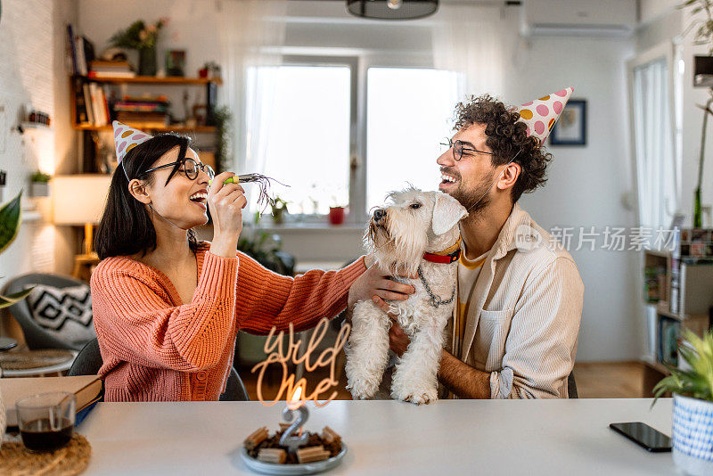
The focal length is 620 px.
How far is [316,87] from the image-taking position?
18.6 feet

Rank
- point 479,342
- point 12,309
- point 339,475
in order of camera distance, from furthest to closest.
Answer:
point 12,309
point 479,342
point 339,475

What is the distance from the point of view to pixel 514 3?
18.2 ft

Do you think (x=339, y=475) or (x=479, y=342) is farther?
(x=479, y=342)

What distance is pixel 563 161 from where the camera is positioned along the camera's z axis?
5656 millimetres

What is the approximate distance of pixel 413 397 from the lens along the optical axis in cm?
139

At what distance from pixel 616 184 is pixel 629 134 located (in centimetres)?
50

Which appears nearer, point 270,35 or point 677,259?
point 677,259

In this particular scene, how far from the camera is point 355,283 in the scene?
1.78m

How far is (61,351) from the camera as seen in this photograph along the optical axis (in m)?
3.53

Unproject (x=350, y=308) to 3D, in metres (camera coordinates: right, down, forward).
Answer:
(-0.02, 0.21, 1.80)

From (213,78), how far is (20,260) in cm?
211

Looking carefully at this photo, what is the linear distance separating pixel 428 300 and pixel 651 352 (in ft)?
12.5

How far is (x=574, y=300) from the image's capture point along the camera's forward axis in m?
1.73

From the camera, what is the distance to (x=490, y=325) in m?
1.79

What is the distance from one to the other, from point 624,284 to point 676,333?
1938 millimetres

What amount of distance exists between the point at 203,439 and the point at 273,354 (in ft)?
0.70

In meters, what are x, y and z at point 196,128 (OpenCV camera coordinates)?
(-1.36, -0.93, 5.23)

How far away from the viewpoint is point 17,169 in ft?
13.2

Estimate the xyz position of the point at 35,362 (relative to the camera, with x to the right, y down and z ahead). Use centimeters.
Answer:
(-172, 67, 330)

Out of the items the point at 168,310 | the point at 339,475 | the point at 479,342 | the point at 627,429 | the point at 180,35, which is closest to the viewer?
the point at 339,475

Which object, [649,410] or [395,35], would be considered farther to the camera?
[395,35]

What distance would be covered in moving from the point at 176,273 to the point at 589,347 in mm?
4836
